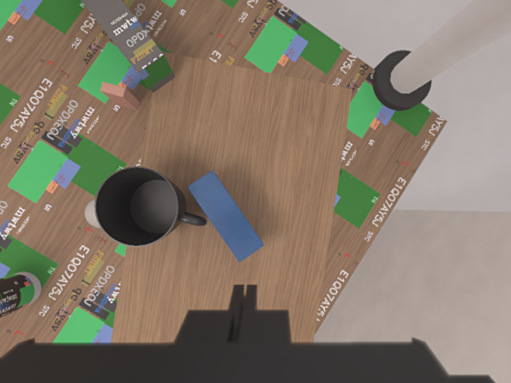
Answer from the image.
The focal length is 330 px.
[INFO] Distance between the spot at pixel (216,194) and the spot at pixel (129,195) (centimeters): 14.2 cm
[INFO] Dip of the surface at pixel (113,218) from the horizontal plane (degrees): 86 deg
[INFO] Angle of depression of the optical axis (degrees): 86 deg
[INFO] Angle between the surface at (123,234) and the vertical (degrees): 3 deg
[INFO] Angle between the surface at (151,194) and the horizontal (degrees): 0 deg
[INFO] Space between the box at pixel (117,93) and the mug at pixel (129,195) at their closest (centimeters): 10.0 cm
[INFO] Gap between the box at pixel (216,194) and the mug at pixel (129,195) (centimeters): 0.5 cm
